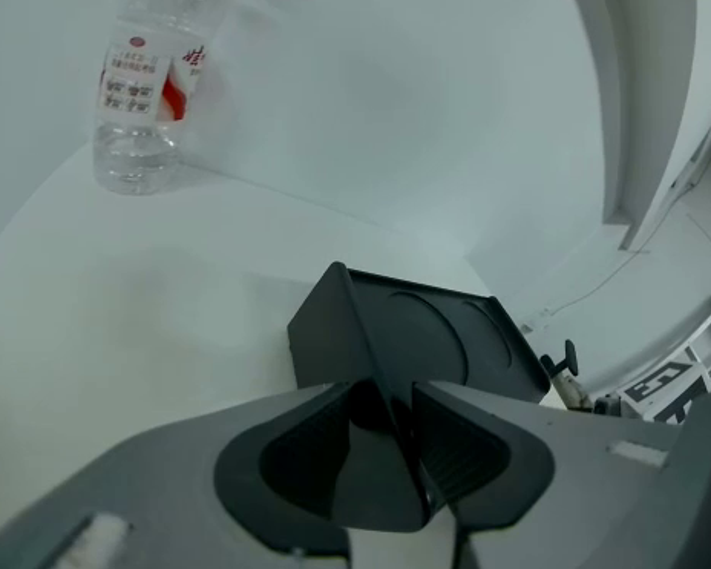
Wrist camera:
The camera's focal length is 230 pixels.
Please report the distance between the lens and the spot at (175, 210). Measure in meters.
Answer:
0.19 m
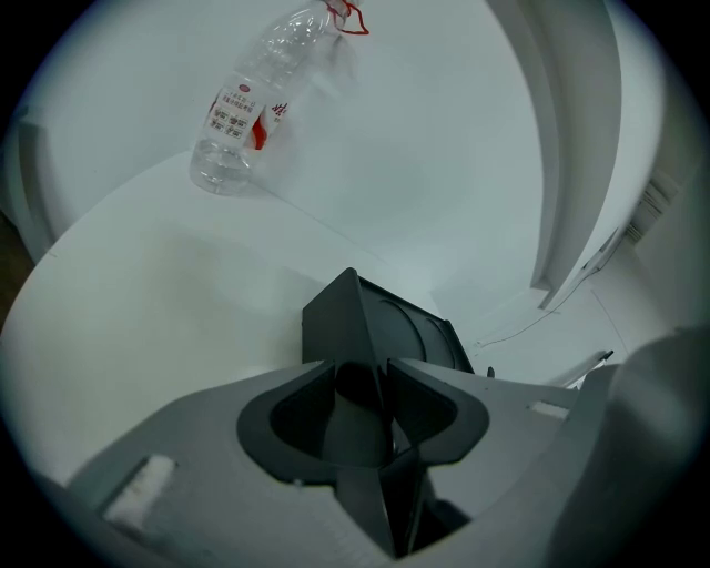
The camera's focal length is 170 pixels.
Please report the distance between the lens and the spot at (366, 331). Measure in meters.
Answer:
0.11 m
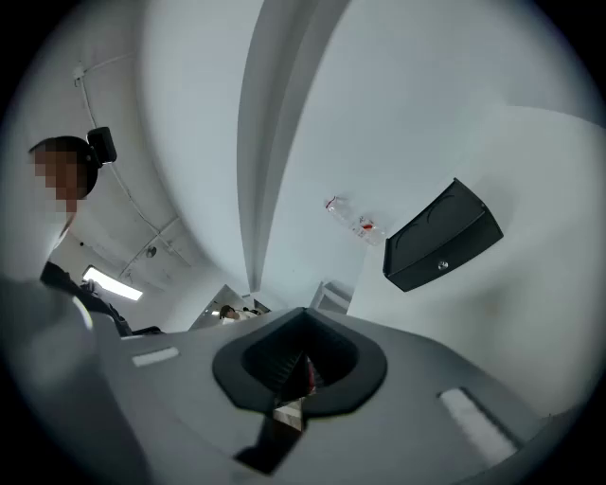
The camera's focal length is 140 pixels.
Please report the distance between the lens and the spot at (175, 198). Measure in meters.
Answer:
1.22 m
